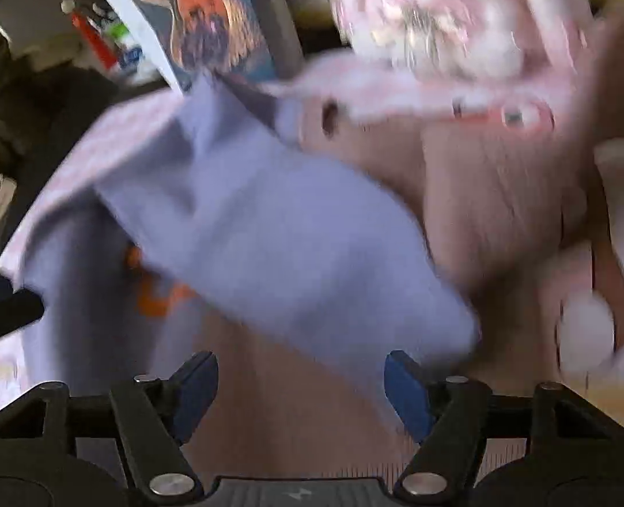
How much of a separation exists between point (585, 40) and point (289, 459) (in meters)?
0.339

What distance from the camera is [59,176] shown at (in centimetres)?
54.5

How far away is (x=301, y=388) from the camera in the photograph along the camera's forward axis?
21.1 cm

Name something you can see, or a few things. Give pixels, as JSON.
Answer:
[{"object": "brownish garment", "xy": [502, 196]}]

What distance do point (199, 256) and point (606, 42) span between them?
0.241 metres

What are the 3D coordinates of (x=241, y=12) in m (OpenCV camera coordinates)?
(-0.068, -0.236, 0.371)

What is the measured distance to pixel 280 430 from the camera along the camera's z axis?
0.201 m

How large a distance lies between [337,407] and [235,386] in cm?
6.1

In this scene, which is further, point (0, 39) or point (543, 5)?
point (0, 39)

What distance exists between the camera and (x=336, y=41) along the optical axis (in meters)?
0.426

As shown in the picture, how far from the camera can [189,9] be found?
398mm

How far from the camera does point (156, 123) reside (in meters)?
0.493

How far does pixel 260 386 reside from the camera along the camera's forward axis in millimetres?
220

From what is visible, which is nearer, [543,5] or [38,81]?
[543,5]

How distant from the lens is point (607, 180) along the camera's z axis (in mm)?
214

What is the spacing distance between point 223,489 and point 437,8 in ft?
1.079

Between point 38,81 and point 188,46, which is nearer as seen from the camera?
point 188,46

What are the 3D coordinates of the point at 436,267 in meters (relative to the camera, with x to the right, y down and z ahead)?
(0.055, 0.006, 0.186)
